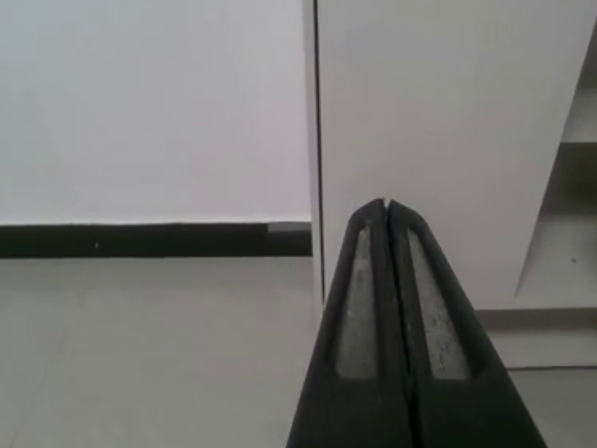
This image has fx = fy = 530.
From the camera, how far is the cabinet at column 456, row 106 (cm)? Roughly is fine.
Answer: Looks like 42 centimeters.
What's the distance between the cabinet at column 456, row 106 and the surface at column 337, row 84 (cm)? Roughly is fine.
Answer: That's roughly 10 centimeters.
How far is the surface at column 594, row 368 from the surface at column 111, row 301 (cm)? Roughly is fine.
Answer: I'd say 67 centimeters.
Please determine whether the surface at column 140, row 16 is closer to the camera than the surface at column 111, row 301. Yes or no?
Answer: Yes
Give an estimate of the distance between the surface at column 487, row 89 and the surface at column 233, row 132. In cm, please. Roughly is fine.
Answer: Looks like 37 centimeters.
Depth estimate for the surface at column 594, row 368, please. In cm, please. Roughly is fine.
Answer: Roughly 65 centimeters from the viewpoint.
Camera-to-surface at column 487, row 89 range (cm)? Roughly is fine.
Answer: Its depth is about 41 centimeters.
